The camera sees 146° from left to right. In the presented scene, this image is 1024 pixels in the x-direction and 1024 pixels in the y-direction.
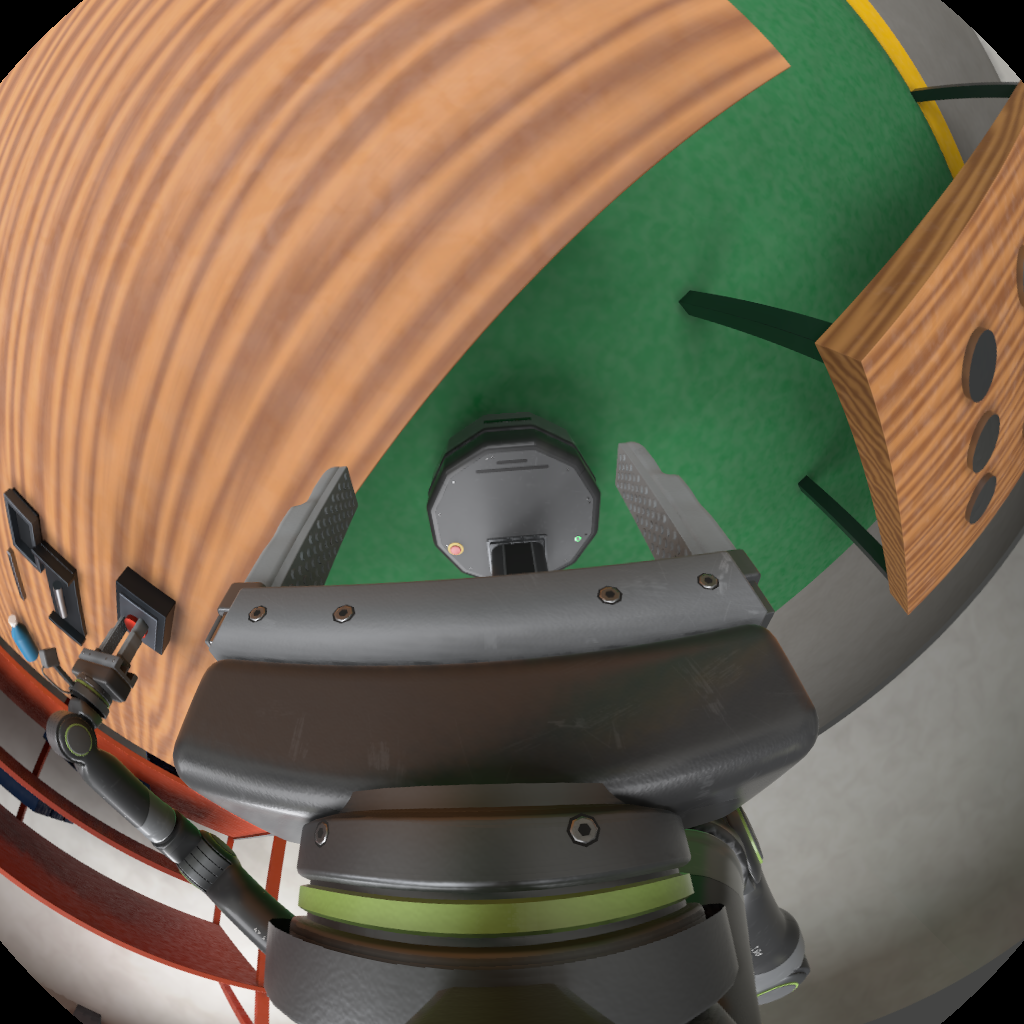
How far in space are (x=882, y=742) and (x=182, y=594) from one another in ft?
21.34

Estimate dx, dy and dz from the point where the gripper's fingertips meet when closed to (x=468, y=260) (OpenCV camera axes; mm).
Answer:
(-21, -175, 101)

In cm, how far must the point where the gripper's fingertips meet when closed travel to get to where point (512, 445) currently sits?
89.1

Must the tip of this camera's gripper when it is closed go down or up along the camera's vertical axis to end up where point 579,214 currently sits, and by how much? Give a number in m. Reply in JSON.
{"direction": "up", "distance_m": 0.211}

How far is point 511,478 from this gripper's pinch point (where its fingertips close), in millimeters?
929

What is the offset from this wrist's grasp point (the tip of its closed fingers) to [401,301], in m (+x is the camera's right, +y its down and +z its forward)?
(-0.074, -0.149, 0.114)

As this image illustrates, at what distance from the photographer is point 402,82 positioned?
0.17 meters

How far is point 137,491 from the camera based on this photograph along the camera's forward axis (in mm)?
342

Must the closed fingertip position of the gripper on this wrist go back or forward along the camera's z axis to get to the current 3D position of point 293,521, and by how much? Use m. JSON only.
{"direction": "back", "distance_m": 0.041}

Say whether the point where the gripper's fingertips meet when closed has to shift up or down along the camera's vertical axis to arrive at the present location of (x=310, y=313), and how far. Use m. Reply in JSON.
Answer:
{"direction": "up", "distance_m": 0.147}

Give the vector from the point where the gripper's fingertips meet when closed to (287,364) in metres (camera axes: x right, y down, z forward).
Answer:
(-0.182, -0.112, 0.131)

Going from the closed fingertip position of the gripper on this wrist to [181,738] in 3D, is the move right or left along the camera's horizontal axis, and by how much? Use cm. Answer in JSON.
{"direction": "left", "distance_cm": 4.4}

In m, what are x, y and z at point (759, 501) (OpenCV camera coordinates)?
(1.065, -0.045, 1.508)

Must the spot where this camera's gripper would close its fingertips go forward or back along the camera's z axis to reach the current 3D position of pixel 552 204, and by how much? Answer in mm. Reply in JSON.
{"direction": "forward", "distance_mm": 78}

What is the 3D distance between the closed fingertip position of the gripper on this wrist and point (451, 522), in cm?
100.7

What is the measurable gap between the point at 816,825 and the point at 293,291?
21.520ft

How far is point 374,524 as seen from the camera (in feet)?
4.77

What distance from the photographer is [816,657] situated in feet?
7.89

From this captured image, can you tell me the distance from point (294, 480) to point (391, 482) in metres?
1.03

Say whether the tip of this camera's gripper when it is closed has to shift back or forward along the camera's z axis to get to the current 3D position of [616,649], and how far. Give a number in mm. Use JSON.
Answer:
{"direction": "back", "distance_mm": 100}
